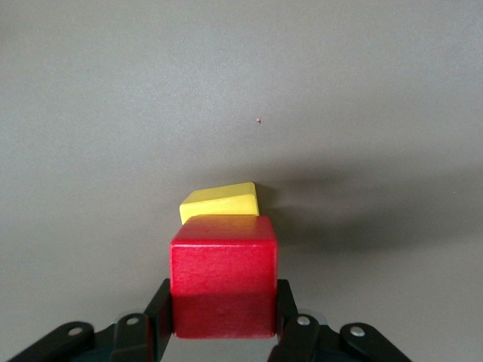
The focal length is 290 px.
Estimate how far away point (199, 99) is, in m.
0.219
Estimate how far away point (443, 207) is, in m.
0.231
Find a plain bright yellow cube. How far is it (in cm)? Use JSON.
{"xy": [232, 199], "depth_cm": 19.0}
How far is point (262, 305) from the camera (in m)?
0.139
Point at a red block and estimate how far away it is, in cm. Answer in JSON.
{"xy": [223, 254], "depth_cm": 13.7}
